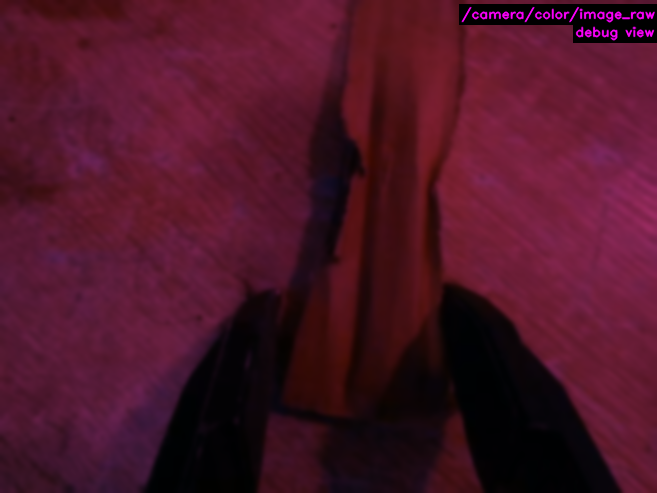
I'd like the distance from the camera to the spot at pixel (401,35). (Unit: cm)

11.8

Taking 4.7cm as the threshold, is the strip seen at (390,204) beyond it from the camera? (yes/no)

Yes

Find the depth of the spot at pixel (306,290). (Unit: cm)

11.2

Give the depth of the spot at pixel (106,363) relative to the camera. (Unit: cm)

10.7

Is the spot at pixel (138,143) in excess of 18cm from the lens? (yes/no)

No

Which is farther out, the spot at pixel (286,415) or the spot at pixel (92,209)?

spot at pixel (92,209)

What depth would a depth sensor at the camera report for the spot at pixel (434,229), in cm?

10.6

